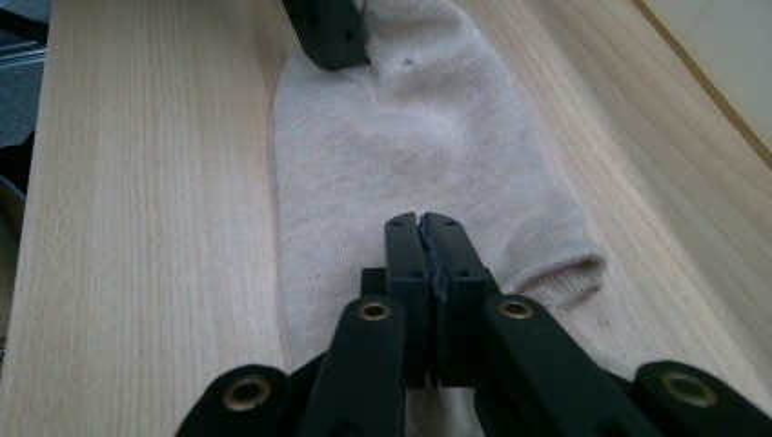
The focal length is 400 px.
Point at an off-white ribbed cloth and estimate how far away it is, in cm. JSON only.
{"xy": [406, 137], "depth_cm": 11.4}
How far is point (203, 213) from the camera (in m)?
0.125
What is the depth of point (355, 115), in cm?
12.2
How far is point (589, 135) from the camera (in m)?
0.136
